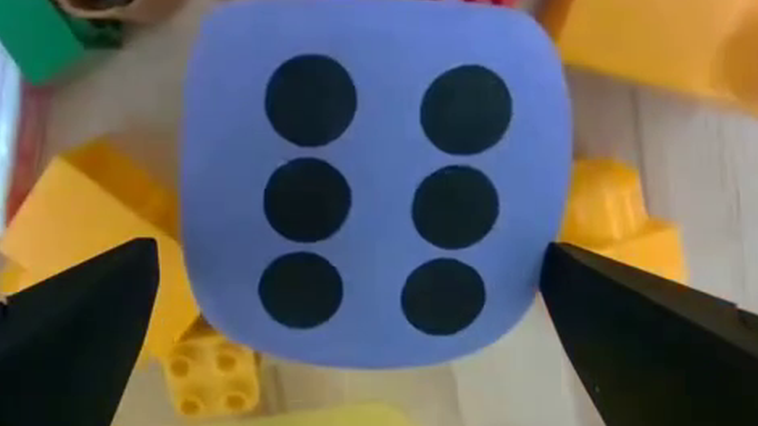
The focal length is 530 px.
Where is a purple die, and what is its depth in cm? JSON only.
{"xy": [371, 178], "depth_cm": 10.1}
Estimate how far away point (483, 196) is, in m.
0.102
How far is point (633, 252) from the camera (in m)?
0.156
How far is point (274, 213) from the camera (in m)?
0.103
